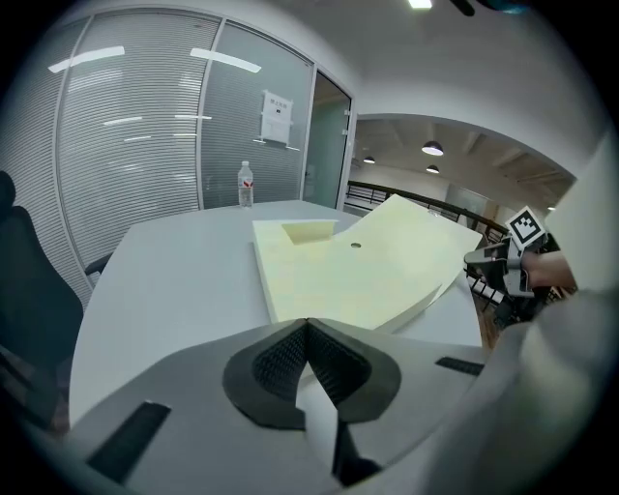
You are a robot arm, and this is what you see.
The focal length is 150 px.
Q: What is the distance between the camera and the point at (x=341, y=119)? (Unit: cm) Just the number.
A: 172.8
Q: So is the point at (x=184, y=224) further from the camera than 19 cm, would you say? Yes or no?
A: Yes
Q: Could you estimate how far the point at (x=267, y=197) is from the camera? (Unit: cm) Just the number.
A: 138.6
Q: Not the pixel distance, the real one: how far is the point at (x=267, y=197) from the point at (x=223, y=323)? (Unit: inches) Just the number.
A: 55.2
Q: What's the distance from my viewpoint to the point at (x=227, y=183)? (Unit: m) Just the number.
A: 1.057
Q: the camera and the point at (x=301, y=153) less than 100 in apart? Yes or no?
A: Yes
